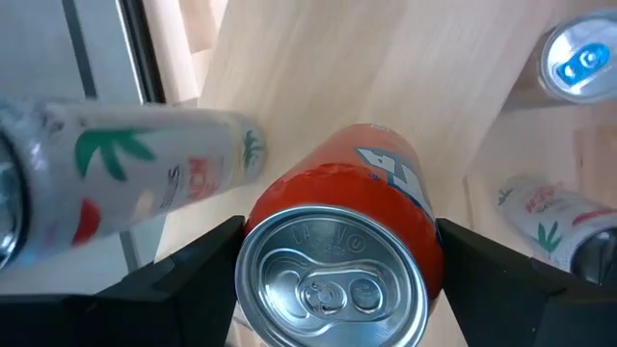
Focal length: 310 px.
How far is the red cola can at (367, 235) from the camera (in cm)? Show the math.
Real size ≈ 5.3 cm
Endpoints: (248, 235), (436, 235)
Size in the image = 436 − 248 = 188 px
Depth = focal length × real size / size in the image = 310 × 5.3 / 188 = 8.7 cm
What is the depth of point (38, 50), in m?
1.55
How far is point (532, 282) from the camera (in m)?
0.06
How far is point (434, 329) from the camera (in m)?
0.37
